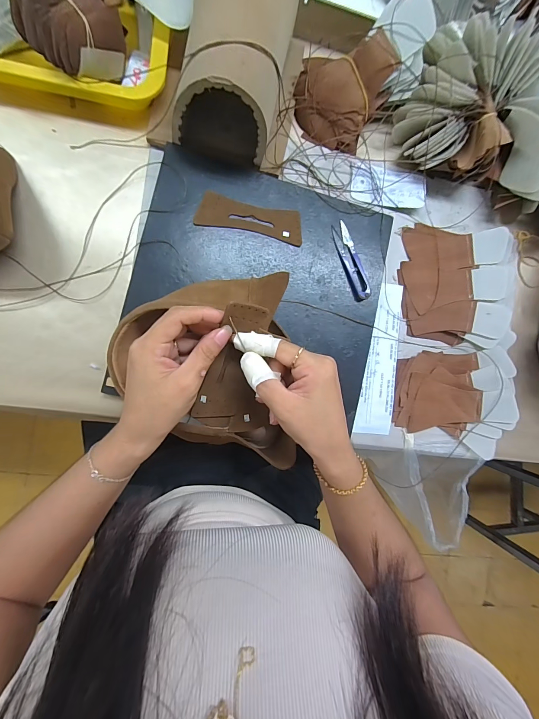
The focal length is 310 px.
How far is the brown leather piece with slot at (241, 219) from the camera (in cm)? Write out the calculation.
Edges: (198, 208), (301, 229)
True size ≈ 13.0 cm
Size in the image = √((301 − 198)² + (229 − 208)²) = 105 px
Depth = focal length × true size / size in the image = 310 × 13.0 / 105 = 38.4 cm
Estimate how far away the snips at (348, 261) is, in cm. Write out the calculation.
Edges: (339, 221), (368, 299)
True size ≈ 10.5 cm
Size in the image = √((368 − 339)² + (299 − 221)²) = 83 px
Depth = focal length × true size / size in the image = 310 × 10.5 / 83 = 39.2 cm
